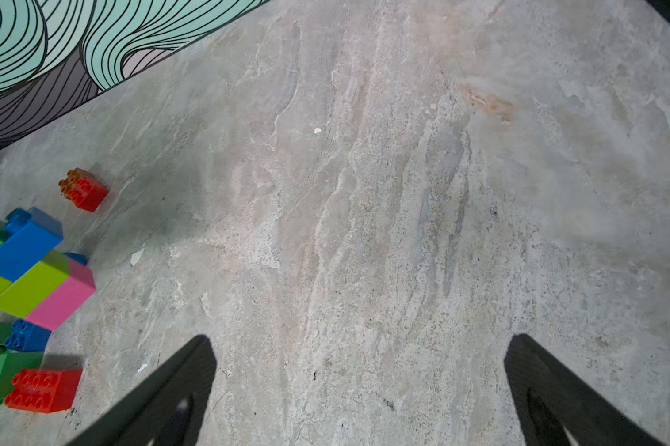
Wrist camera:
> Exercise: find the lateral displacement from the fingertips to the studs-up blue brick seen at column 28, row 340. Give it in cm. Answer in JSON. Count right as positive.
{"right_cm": -35.3}
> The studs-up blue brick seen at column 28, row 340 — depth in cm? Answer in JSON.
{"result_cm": 32.1}
